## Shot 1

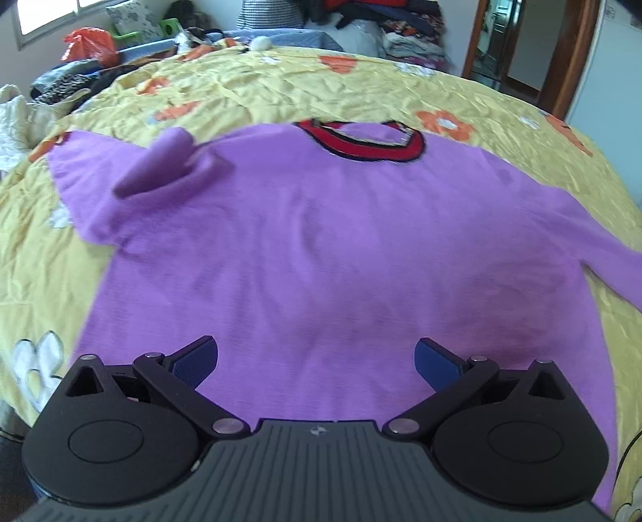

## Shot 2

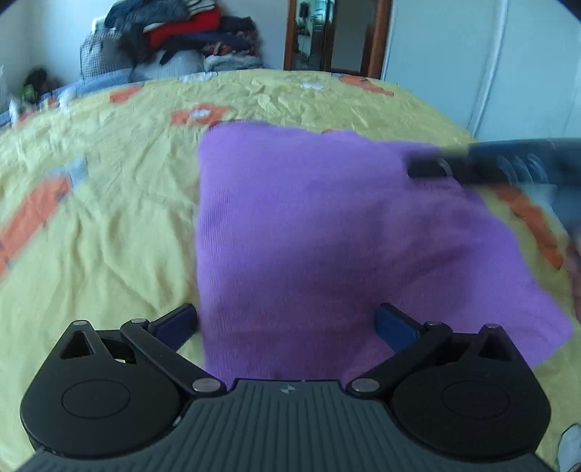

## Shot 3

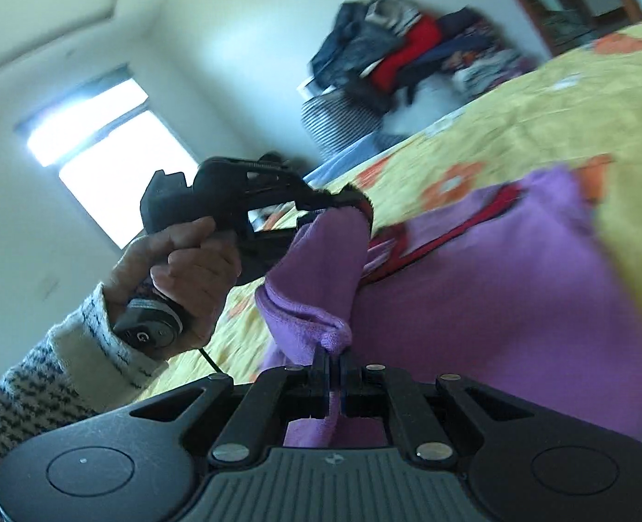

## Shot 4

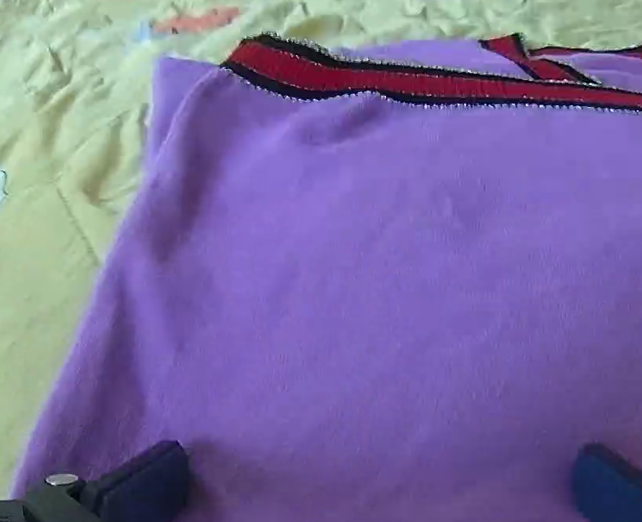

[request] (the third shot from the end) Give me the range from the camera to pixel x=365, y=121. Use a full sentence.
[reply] Looking through the camera, pixel x=365, y=121 is about 36.4 cm away.
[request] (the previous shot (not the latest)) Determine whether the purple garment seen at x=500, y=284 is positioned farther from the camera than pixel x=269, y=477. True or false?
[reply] true
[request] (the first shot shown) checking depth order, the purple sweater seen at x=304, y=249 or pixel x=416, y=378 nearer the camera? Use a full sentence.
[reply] When the purple sweater seen at x=304, y=249 and pixel x=416, y=378 are compared by distance to the camera, the closer is pixel x=416, y=378.
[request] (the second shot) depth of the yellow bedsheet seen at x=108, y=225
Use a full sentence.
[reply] The distance from the camera to the yellow bedsheet seen at x=108, y=225 is 18.8 cm.
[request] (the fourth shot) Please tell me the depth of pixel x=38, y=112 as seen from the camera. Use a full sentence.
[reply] From where the picture was taken, pixel x=38, y=112 is about 32.4 cm away.
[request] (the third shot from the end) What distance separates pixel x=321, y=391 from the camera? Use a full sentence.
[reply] The range from the camera to pixel x=321, y=391 is 5.9 cm.
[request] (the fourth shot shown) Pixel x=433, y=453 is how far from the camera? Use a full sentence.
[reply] The z-distance from the camera to pixel x=433, y=453 is 14.2 cm.
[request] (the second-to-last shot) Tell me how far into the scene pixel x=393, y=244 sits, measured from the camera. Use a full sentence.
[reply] The camera is separated from pixel x=393, y=244 by 38.6 cm.
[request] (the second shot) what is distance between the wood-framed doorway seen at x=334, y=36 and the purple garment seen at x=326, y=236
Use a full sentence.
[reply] The Euclidean distance from the wood-framed doorway seen at x=334, y=36 to the purple garment seen at x=326, y=236 measures 423.8 cm.
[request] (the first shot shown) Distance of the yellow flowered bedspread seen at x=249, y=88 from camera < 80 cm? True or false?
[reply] true
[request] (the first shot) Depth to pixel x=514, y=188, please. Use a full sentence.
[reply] Along the camera's viewing axis, pixel x=514, y=188 is 30.6 cm out.
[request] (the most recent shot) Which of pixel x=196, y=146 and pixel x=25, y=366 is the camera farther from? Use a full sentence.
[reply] Comparing pixel x=25, y=366 and pixel x=196, y=146, the more distant object is pixel x=196, y=146.
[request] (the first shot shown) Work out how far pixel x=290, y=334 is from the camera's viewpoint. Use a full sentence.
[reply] Seen from the camera, pixel x=290, y=334 lies at a depth of 20.1 cm.
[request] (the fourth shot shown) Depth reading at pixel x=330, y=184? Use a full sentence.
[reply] The photo places pixel x=330, y=184 at a depth of 22.7 cm.
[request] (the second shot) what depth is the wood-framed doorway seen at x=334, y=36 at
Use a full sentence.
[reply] The photo places the wood-framed doorway seen at x=334, y=36 at a depth of 306.1 cm.
